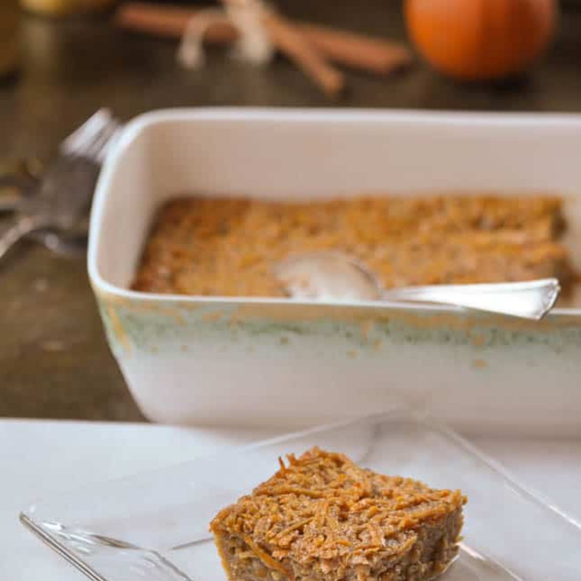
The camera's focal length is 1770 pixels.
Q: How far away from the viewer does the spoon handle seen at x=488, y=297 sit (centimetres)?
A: I'd say 90.4 centimetres.
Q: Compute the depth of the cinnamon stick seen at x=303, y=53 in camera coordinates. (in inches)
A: About 55.7 inches.
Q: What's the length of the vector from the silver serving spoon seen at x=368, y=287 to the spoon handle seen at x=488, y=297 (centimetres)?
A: Straight line: 10.5 centimetres.
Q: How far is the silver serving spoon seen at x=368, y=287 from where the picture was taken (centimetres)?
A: Maybe 99.1 centimetres.
